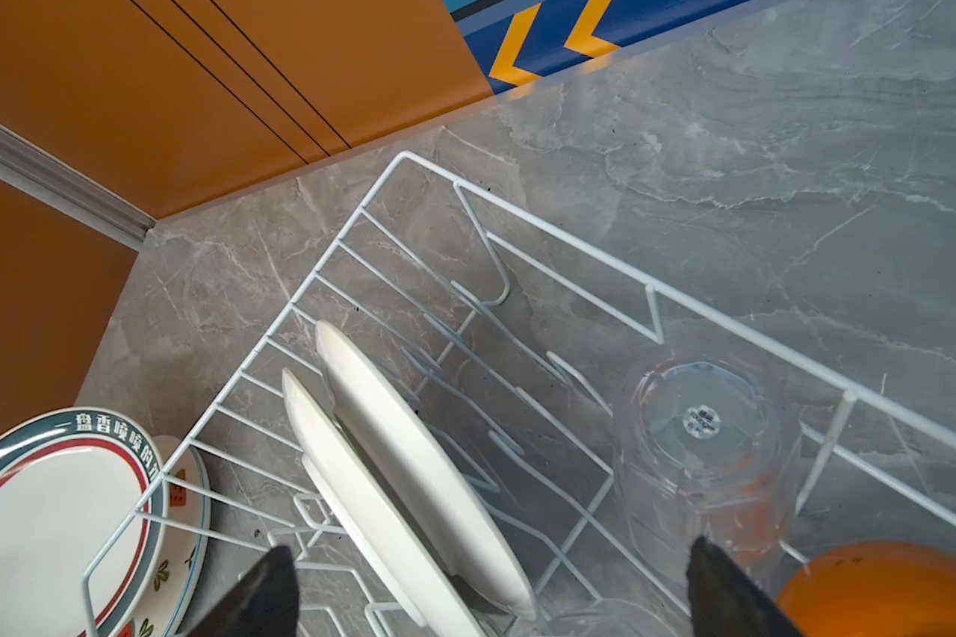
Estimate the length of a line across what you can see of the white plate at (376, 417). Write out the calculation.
Actual size ≈ 14.8 cm
Opposite edges: (315, 329), (519, 614)
Apparent size = √((519 - 315)² + (614 - 329)²) = 350 px
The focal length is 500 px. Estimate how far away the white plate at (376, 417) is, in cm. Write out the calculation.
Depth = focal length × actual size / apparent size = 500 × 14.8 / 350 = 21.1 cm
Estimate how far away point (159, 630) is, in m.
0.376
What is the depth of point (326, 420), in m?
0.206
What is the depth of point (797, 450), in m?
0.182
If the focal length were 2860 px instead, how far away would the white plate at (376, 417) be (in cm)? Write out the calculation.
Depth = focal length × actual size / apparent size = 2860 × 14.8 / 350 = 120.9 cm
